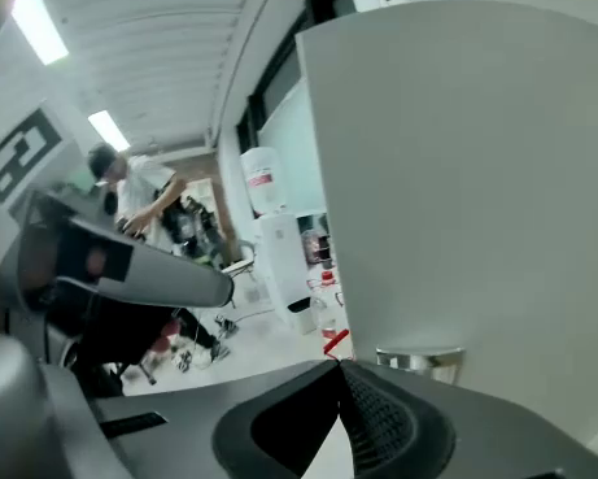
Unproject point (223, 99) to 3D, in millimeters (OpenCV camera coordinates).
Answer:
(-1145, -2025, 2595)

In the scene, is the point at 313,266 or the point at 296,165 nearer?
the point at 313,266

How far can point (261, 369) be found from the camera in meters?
1.11

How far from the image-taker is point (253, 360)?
1.22 m

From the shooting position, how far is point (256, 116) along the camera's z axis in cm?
261.6

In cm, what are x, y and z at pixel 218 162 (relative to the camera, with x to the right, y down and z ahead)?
(-184.9, -174.2, 440.3)

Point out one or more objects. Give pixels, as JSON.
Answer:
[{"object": "metal handle", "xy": [418, 358]}, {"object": "person", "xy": [136, 186]}, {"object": "white locker door", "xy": [507, 173]}]

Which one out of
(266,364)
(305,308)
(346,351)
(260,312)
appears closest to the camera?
(346,351)

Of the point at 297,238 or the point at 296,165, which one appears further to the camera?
the point at 296,165

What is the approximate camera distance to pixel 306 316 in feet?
4.28

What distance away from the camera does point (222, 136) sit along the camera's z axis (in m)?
3.45

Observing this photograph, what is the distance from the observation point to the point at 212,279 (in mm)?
120

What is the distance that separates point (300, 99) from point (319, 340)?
1984mm

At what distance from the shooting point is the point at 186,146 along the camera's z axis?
13.203ft

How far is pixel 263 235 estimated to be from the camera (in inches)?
52.99

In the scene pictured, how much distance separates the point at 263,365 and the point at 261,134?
2.73 m

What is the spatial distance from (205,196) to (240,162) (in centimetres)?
136.7

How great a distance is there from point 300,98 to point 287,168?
2.416 ft
